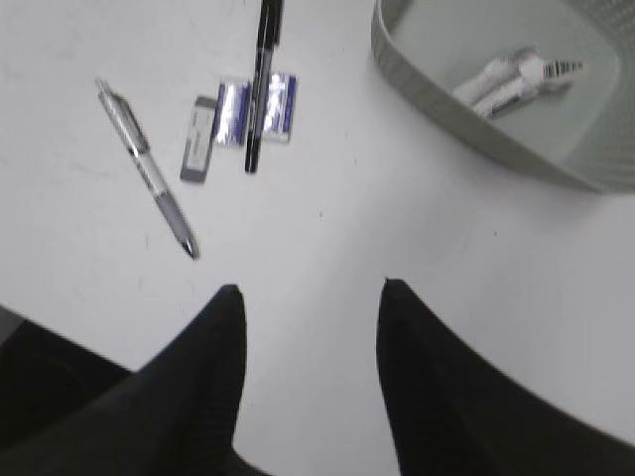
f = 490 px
Robot, is the waste paper at [516, 80] under 65 centimetres from your finger tips? Answer yes or no. -> Yes
How far in front of the tool tip does the basket at [446, 119] sit along the approach axis, ignoring sideways offset? In centimeters, please. -> 22.3 centimetres
what's the side-to-side gap from the fingers to the black pen at [260, 83]
In centimeters, please. -> 3.3 centimetres to the left
Is the tool tip left of the basket at [446, 119]? Answer yes or no. -> Yes
Teleop question: on the wrist feed, do I drive up or down to aim at the black pen at [260, 83]? -> Up
Teleop check — nudging the hand 10 centimetres forward, would it still be short of the black pen at [260, 83]? Answer yes or no. -> Yes
